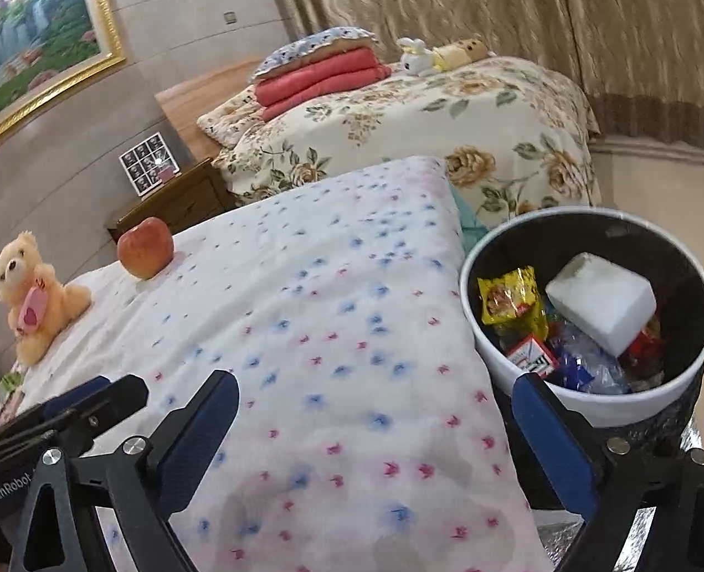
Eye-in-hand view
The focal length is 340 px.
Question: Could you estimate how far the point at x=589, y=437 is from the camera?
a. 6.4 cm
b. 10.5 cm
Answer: a.

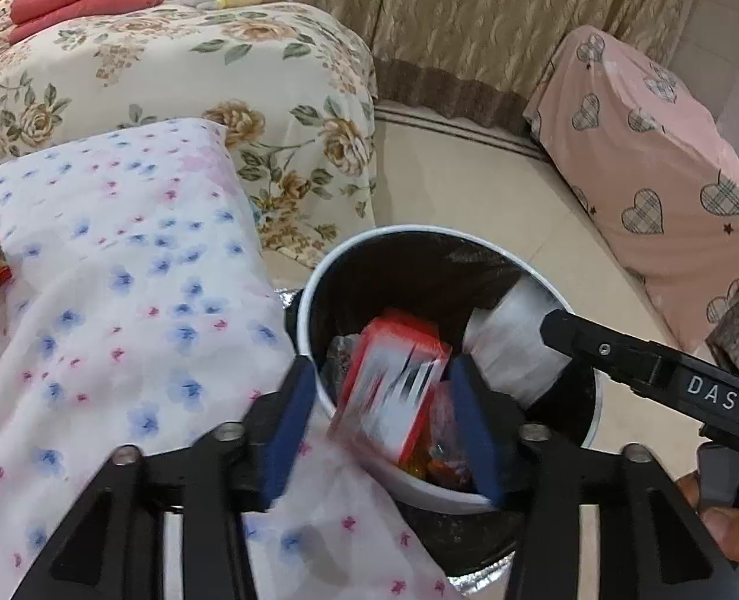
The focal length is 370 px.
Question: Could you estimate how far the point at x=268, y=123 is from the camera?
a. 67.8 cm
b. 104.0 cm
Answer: a.

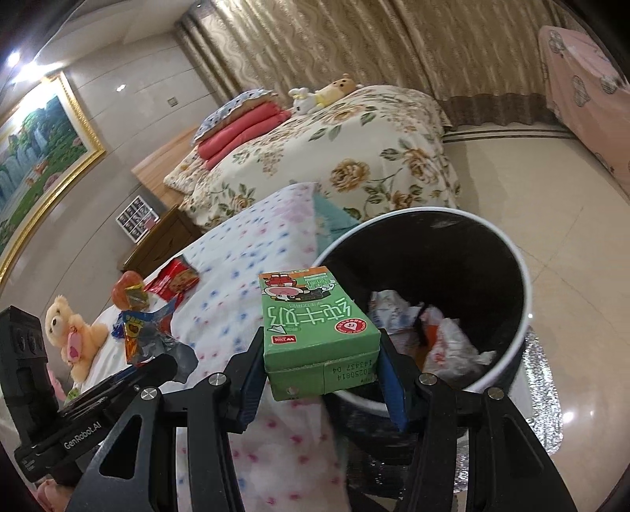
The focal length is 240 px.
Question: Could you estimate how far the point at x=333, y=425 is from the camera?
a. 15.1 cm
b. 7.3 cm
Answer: a.

